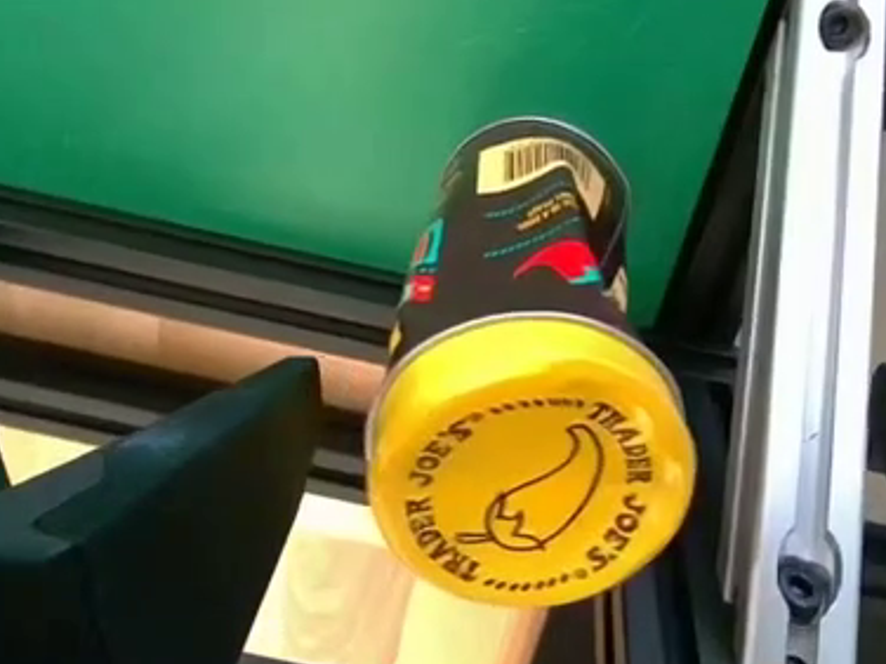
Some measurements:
### Calculate the gripper-frame translation, excluding approach, that aligns the gripper with the yellow-topped spice jar seen at (x=524, y=382). (Unit: mm) Use signs: + is right and up.
[-7, +6]

